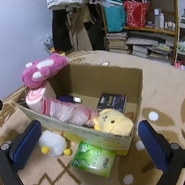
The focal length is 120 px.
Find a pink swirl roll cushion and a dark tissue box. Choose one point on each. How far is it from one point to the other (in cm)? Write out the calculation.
Pink swirl roll cushion: at (36, 98), depth ≈ 22.3 cm
Dark tissue box: at (111, 102), depth ≈ 27.8 cm
Difference across the image ≈ 16.0 cm
Depth difference = 27.8 − 22.3 = 5.5 cm
Total distance = √(difference across the image² + depth difference²) = √(16.0² + 5.5²) = 16.9 cm
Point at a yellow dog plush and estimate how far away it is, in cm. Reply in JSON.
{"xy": [115, 123], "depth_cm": 18.6}
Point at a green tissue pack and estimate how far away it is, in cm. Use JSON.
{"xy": [93, 159], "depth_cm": 18.7}
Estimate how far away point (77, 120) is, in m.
0.23
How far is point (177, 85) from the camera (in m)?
0.32
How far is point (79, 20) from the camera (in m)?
1.03
